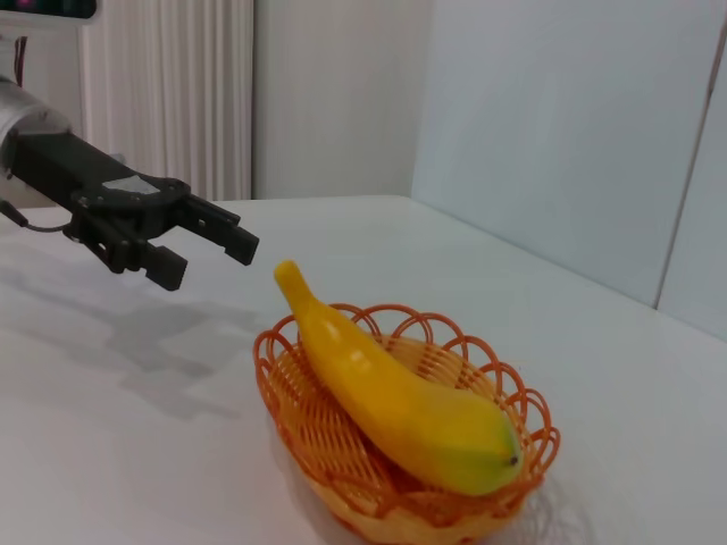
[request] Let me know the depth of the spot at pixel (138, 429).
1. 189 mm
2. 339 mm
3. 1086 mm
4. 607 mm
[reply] 2
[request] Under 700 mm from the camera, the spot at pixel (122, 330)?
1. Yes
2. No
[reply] 1
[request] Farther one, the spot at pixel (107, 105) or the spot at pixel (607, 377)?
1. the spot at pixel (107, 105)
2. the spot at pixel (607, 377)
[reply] 1
